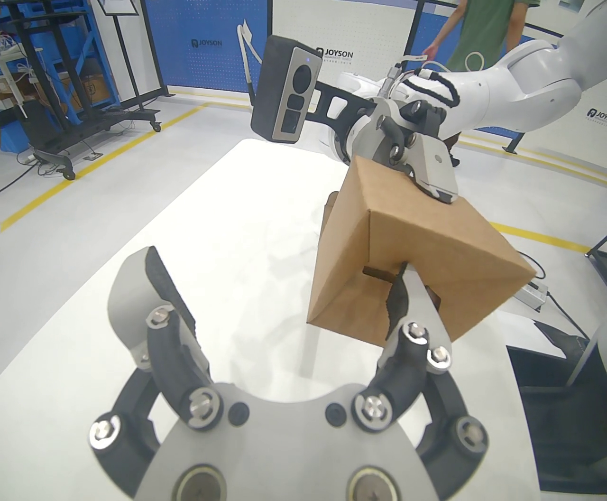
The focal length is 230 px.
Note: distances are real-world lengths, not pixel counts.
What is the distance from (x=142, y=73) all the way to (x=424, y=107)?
3772mm

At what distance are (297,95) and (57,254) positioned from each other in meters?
1.524

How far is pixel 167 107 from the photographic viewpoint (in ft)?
8.850

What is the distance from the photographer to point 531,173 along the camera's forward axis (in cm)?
210.2

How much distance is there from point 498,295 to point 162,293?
0.478 feet

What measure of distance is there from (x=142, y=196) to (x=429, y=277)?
174.4 cm

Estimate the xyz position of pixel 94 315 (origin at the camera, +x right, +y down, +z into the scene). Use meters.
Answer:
(-0.248, 0.078, 0.276)

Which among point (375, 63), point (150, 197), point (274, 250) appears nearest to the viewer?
point (274, 250)

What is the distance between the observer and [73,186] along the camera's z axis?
149.4 centimetres

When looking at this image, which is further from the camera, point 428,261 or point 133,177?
point 133,177

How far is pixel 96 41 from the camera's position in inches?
76.29

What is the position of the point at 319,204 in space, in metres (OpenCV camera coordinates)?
(0.063, -0.107, 0.485)

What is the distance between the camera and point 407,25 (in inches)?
76.83

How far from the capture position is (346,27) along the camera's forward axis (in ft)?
6.856

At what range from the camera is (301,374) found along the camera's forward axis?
258 mm

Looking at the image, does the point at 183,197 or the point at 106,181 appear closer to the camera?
the point at 183,197

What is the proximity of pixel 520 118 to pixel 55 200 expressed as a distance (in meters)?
2.172

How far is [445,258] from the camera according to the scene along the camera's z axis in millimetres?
98

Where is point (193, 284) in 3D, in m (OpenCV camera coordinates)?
(-0.139, 0.043, 0.324)

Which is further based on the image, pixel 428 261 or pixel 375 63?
pixel 375 63

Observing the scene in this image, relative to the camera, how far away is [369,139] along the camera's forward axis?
0.184 m

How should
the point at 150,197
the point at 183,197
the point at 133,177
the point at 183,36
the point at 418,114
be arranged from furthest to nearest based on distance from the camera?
1. the point at 183,36
2. the point at 133,177
3. the point at 150,197
4. the point at 183,197
5. the point at 418,114

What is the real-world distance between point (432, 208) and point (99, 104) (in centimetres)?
326.6
